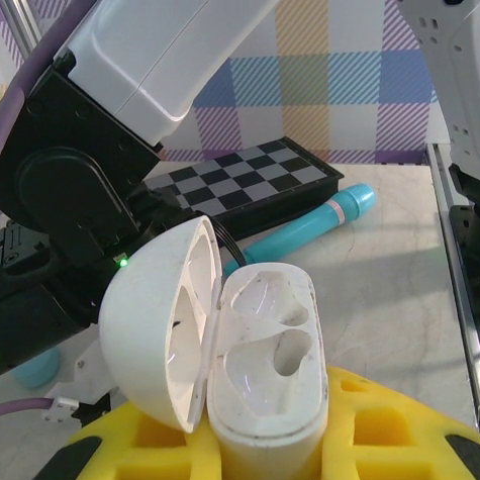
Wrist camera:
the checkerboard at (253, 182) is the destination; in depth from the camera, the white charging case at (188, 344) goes farther
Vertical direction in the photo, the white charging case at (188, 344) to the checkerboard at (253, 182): up.
